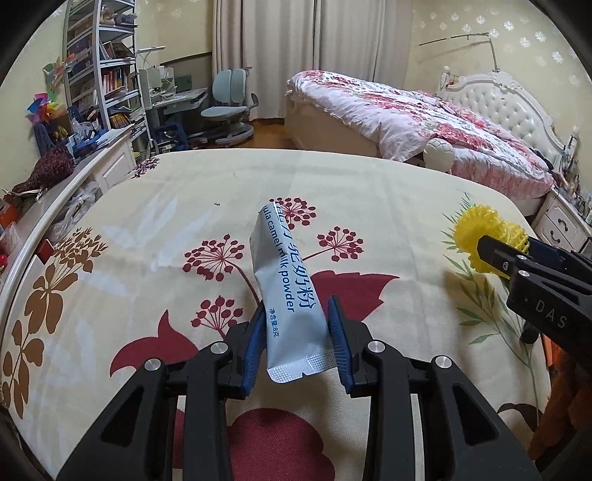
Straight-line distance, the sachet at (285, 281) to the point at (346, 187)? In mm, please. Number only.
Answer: 193
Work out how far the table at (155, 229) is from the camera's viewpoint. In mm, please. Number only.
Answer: 206
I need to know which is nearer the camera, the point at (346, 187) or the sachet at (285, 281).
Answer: sachet at (285, 281)
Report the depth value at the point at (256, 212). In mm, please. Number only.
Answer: 227
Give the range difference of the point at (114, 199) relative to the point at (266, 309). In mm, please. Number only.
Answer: 147
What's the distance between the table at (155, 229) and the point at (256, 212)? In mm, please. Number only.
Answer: 111
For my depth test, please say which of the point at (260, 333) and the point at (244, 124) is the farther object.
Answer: point at (244, 124)
